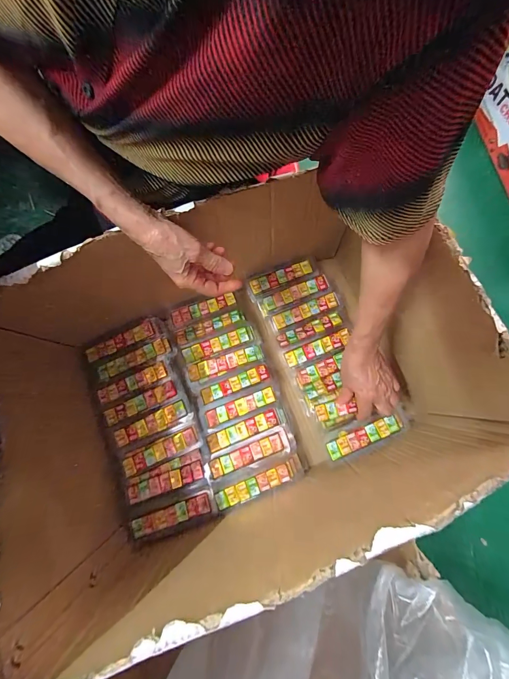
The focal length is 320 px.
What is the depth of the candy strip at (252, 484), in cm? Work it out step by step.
Edges: (216, 504), (300, 465)
Actual span ≈ 14.4 cm
Span in the image = √((300 - 216)² + (504 - 465)²) = 93 px
Distance = focal length × actual span / span in the image = 320 × 14.4 / 93 = 49.5 cm
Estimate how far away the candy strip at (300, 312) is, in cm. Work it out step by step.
Edges: (270, 324), (338, 298)
Actual span ≈ 13.3 cm
Span in the image = √((338 - 270)² + (324 - 298)²) = 73 px
Distance = focal length × actual span / span in the image = 320 × 13.3 / 73 = 58.3 cm
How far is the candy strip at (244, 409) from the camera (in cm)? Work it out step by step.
Edges: (204, 421), (275, 393)
Actual span ≈ 13.2 cm
Span in the image = √((275 - 204)² + (421 - 393)²) = 76 px
Distance = focal length × actual span / span in the image = 320 × 13.2 / 76 = 55.6 cm
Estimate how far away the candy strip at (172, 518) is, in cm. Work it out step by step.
Edges: (131, 535), (214, 501)
Actual span ≈ 13.6 cm
Span in the image = √((214 - 131)² + (535 - 501)²) = 90 px
Distance = focal length × actual span / span in the image = 320 × 13.6 / 90 = 48.4 cm
